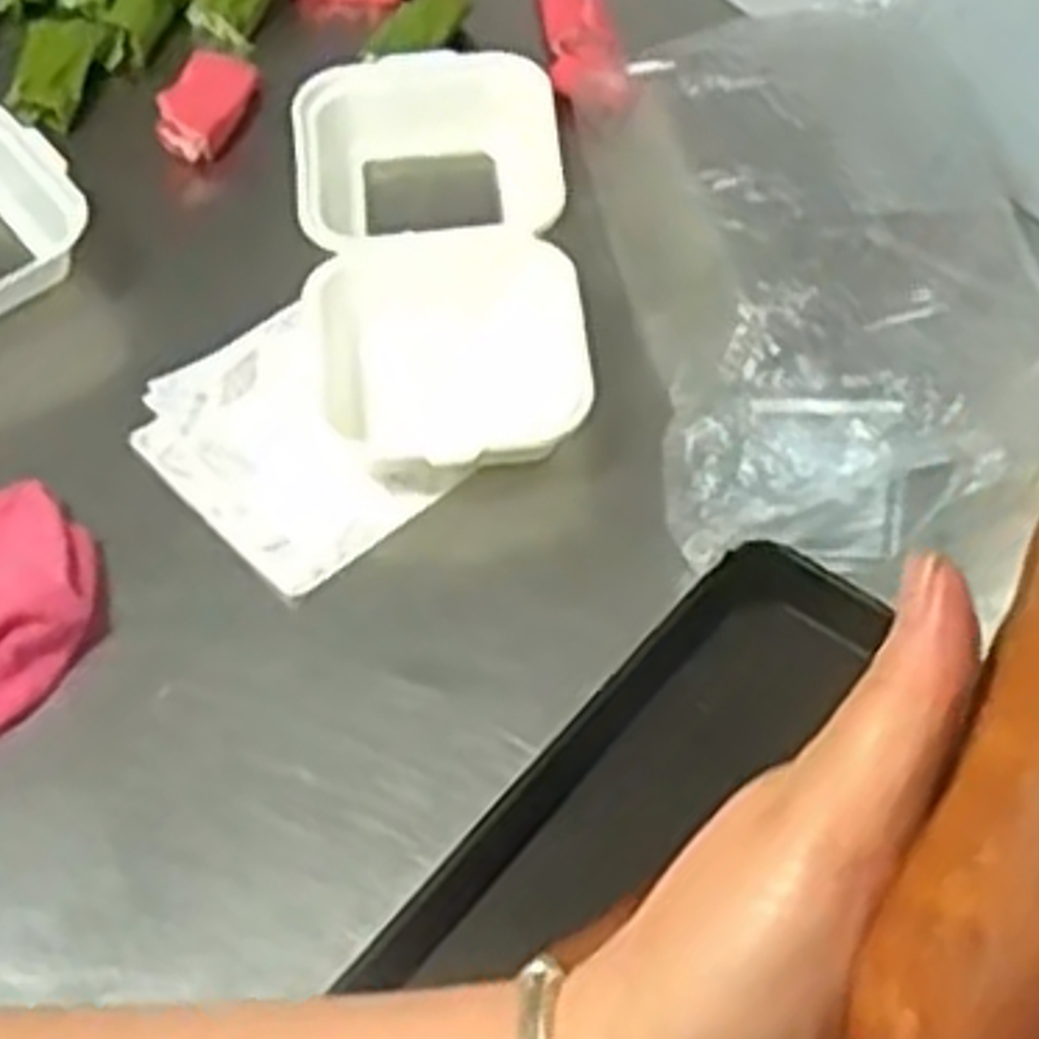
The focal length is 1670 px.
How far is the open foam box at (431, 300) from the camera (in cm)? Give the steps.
Edge pixels: (408, 55), (468, 466)
Actual size ≈ 22.9 cm
Size in pixels = √((468 − 408)² + (466 − 55)²) = 415 px
Depth = focal length × actual size ÷ size in pixels = 1670 × 22.9 ÷ 415 = 92.2 cm
